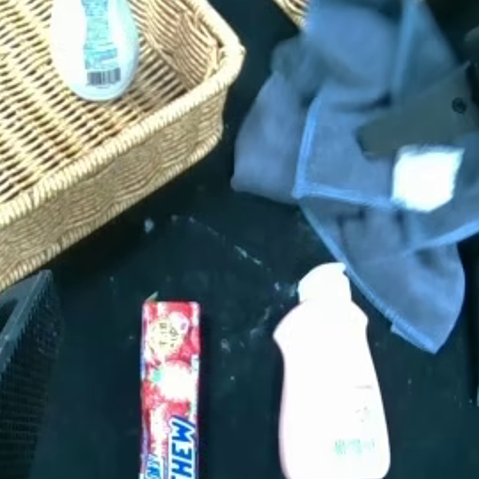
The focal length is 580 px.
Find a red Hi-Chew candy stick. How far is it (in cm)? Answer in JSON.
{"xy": [171, 431], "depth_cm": 27.9}
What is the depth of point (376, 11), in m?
0.300
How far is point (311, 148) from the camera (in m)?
0.311
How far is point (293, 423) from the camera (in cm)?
28.3
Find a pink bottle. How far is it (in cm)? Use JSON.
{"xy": [329, 401], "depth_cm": 28.5}
